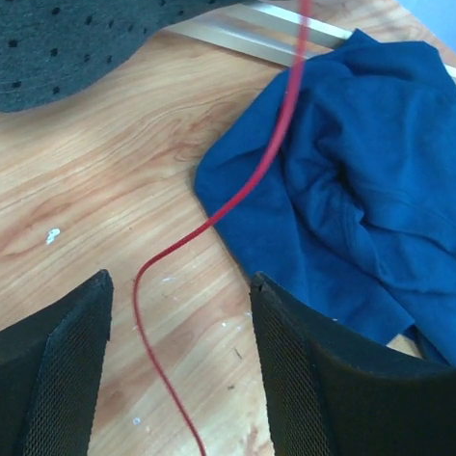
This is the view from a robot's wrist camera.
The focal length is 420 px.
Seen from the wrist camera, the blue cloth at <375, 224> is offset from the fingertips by 12.1 cm right.
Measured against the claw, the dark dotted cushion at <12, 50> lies left.
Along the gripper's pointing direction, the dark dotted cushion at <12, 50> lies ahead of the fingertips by 9.0 cm.
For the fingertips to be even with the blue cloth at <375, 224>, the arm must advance 9.1 cm.
